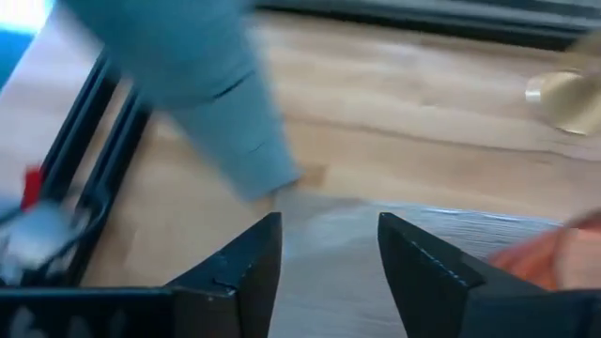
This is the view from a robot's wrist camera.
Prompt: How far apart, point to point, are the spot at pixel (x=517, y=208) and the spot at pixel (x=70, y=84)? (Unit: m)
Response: I'd say 0.504 meters.

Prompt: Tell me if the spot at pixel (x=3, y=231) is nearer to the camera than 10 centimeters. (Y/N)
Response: N

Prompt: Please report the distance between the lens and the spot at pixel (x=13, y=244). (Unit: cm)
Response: Estimated at 26.7 centimeters.

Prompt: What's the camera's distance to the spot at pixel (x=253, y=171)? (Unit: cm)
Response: Depth: 23.9 centimeters.

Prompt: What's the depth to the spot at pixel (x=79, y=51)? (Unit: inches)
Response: It's about 14.7 inches away.

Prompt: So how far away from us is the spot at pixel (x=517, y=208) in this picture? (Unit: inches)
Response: Roughly 11.1 inches.

